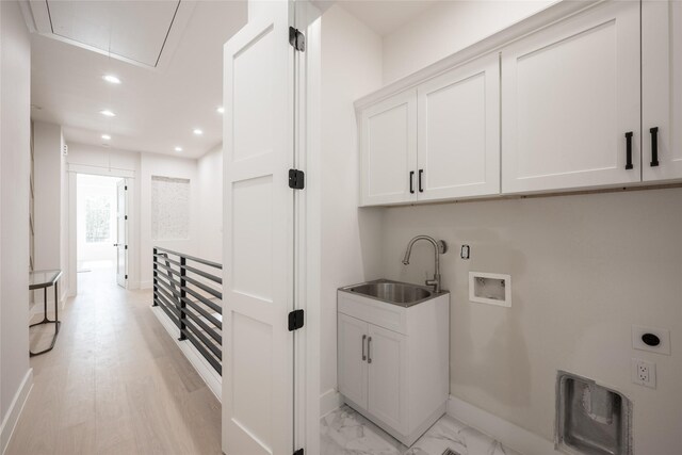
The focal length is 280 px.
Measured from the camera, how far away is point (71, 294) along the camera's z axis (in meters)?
4.97

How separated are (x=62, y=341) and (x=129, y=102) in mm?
2847

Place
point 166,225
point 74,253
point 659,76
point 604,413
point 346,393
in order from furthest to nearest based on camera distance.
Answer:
point 166,225, point 74,253, point 346,393, point 604,413, point 659,76

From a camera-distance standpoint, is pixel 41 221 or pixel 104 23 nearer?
pixel 104 23

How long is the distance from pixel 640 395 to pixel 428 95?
6.13 ft

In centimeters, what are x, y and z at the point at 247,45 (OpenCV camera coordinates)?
(-47, -92, 144)

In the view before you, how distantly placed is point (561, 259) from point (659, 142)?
671 mm

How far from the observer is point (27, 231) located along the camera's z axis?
2.04 metres

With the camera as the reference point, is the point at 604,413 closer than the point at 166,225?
Yes

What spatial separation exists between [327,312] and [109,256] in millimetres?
11482

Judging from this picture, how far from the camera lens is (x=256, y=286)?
137cm

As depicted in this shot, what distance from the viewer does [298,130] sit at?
125cm

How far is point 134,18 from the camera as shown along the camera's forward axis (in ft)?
6.91

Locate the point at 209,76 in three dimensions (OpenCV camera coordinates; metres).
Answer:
(-1.38, -1.59, 2.99)

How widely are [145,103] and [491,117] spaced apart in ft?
13.1

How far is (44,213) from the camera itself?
13.7 ft

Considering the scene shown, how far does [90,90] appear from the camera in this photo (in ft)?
10.5

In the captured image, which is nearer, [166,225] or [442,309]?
[442,309]

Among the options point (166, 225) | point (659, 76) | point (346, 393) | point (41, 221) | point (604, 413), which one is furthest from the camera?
point (166, 225)

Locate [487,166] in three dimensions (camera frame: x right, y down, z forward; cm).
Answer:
(79, -33, 154)

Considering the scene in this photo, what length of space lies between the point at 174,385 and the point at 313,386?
1601mm

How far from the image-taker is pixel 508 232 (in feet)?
5.62

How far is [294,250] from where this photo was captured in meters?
1.25
